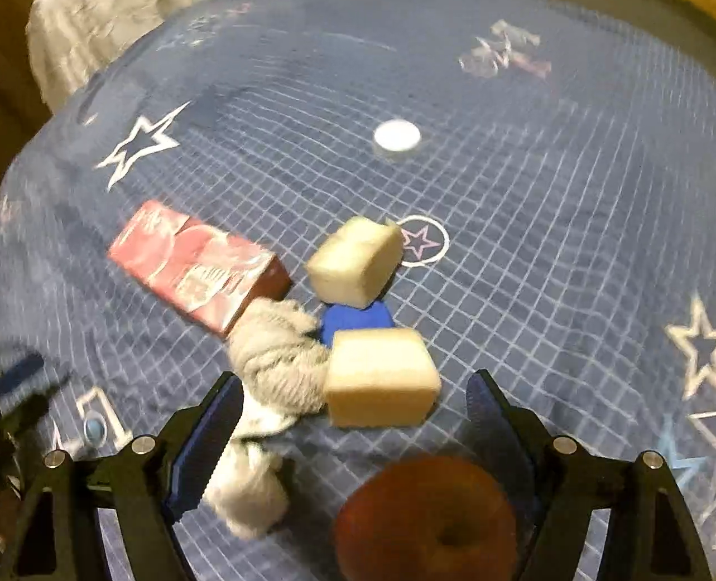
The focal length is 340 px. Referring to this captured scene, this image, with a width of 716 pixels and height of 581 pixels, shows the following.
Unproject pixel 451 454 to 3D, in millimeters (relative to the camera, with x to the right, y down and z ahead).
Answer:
(50, 89, 167)

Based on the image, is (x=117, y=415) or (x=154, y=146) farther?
(x=154, y=146)

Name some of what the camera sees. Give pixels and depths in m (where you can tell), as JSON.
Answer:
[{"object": "blue cap", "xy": [355, 319], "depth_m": 0.207}, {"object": "white lid", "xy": [396, 135], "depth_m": 0.272}, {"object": "red apple", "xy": [427, 532]}, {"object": "red carton", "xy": [192, 270], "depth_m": 0.206}]

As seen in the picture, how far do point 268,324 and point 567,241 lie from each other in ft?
0.653

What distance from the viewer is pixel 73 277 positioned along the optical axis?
27.3 cm

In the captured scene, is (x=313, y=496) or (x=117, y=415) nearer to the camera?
(x=313, y=496)

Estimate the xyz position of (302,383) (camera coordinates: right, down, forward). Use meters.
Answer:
(-0.027, 0.045, 0.162)

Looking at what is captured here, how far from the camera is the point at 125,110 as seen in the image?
16.11 inches

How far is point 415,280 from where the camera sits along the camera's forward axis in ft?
0.705

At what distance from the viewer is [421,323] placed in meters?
0.202

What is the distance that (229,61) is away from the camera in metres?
0.404

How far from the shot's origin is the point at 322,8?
0.440 meters

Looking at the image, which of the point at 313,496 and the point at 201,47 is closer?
the point at 313,496

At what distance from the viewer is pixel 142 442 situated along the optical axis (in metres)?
0.071

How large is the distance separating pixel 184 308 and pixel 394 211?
0.515 ft

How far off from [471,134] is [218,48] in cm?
46.8

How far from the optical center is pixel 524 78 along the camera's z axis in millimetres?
284

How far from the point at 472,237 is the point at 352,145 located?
13.2cm
